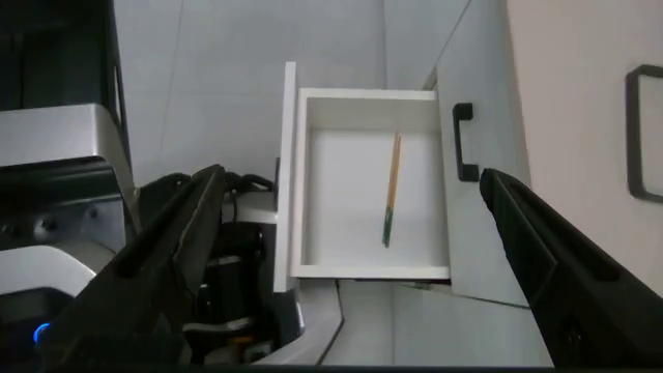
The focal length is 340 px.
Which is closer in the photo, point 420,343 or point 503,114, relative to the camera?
point 503,114

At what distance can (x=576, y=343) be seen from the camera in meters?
0.074

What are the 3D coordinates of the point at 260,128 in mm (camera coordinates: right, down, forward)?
(-225, -182, 1082)

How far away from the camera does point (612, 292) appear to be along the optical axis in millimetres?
69

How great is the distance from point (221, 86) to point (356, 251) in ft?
2.568

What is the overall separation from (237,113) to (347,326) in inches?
28.98

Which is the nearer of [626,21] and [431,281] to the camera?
[626,21]

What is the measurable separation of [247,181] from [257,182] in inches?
1.01

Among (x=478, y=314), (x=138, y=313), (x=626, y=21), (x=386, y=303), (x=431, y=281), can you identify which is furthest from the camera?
(x=386, y=303)

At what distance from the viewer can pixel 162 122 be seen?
3.633 ft

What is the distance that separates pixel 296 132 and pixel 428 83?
247 millimetres

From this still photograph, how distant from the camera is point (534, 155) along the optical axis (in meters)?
0.249

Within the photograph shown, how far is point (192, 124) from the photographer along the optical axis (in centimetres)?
110.0

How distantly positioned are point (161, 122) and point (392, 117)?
2.732ft

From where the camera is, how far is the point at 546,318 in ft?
0.278

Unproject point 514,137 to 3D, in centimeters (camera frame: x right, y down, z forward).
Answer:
(14.5, -3.8, 26.5)

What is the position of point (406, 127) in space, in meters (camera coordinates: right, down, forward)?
(0.150, -0.115, 0.669)

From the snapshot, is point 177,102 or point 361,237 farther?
point 177,102

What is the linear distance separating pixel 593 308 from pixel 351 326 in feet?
3.056

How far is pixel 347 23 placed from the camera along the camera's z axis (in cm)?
113.9

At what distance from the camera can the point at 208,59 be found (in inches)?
45.21

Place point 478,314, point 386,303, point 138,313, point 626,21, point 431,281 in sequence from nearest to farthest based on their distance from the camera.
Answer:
point 138,313, point 626,21, point 478,314, point 431,281, point 386,303

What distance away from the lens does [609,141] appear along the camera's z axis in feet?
0.836
